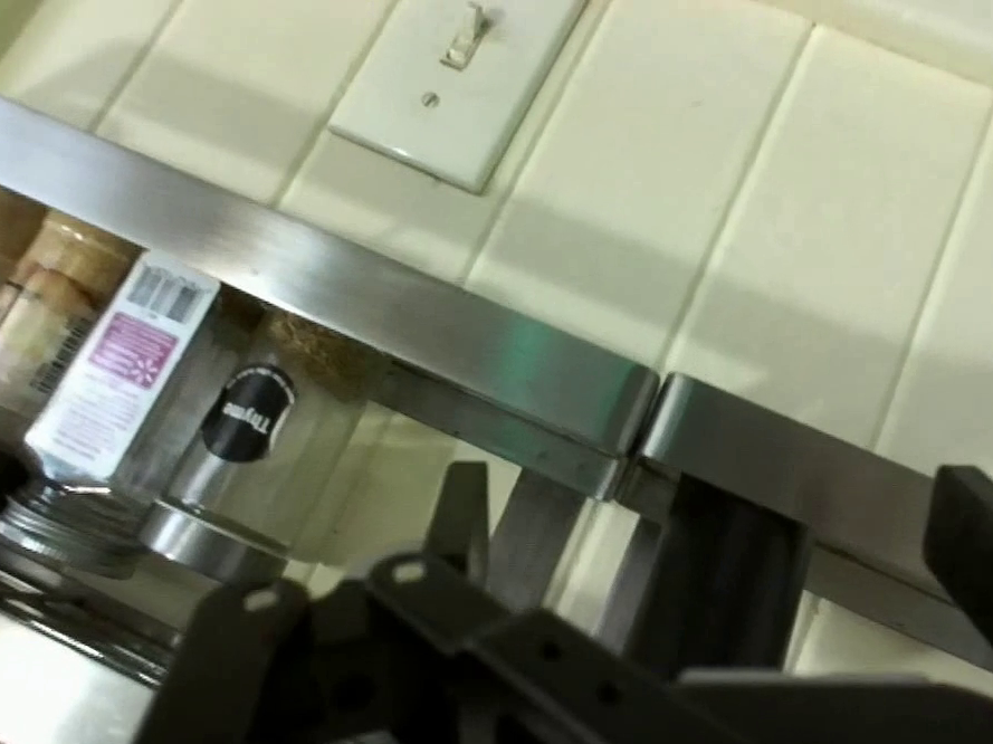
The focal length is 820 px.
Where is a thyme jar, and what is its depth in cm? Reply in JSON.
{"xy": [247, 446], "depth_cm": 24.2}
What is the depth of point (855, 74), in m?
0.337
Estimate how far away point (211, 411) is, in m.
0.247
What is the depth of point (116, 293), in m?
0.270
